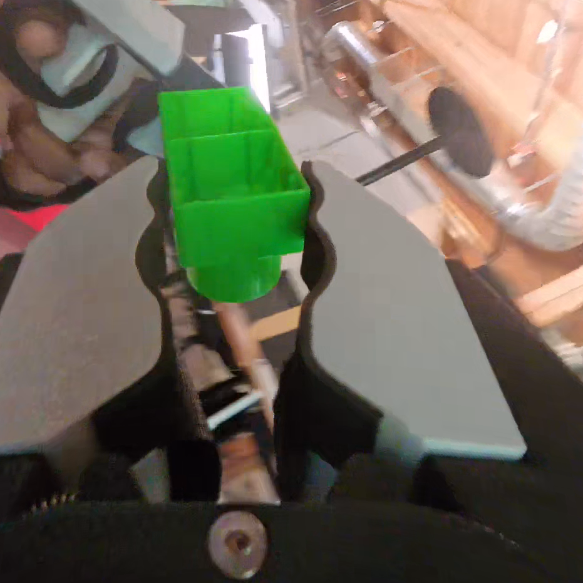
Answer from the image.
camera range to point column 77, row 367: 2.8 inches.
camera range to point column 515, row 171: 158.2 inches.
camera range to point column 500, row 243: 198.1 inches.
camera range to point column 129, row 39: 4.9 inches.
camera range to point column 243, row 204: 4.4 inches.
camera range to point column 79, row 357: 2.9 inches.
